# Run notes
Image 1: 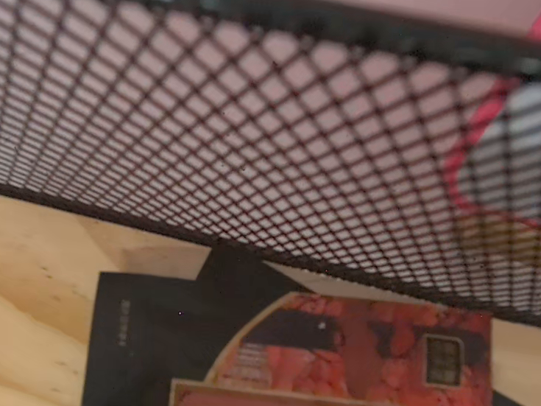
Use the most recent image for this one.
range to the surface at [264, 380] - 105 mm.
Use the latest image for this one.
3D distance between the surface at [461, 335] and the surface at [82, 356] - 89 mm.
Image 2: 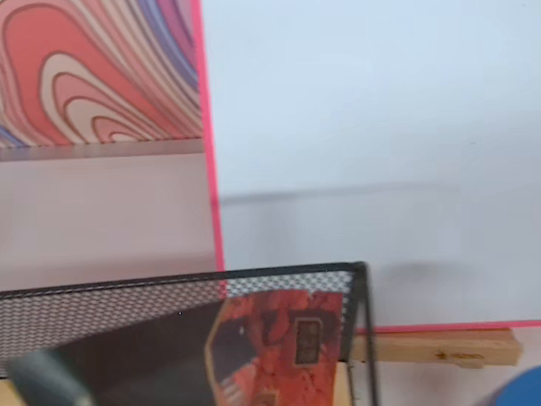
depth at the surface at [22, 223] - 530 mm.
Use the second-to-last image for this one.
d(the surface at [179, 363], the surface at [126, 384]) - 13 mm.
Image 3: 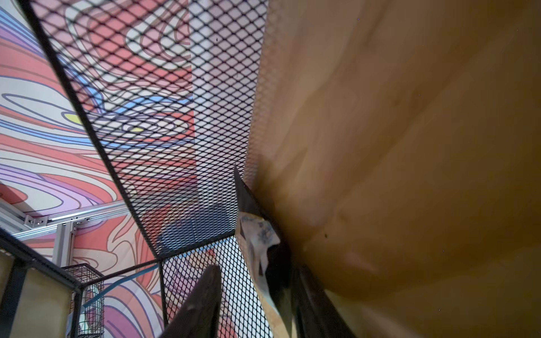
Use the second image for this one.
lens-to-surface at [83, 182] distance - 552 mm.
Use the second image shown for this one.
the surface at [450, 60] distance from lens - 289 mm.
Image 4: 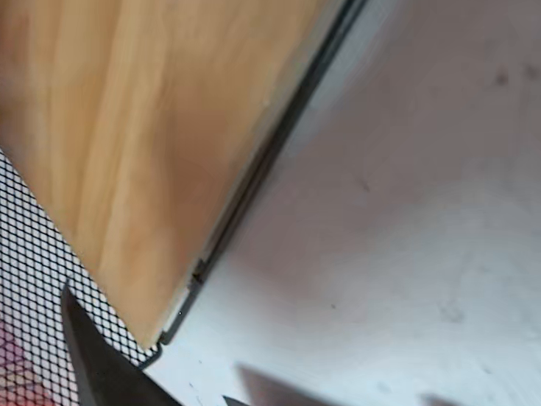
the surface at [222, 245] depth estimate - 176 mm.
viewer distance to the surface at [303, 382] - 176 mm.
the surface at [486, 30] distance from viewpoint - 95 mm.
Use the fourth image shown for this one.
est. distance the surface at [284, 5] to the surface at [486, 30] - 37 mm.
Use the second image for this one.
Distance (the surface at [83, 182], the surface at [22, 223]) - 78 mm.
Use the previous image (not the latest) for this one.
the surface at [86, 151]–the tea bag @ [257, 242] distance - 556 mm.
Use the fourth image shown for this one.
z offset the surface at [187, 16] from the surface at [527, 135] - 27 mm.
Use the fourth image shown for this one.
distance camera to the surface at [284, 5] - 103 mm.
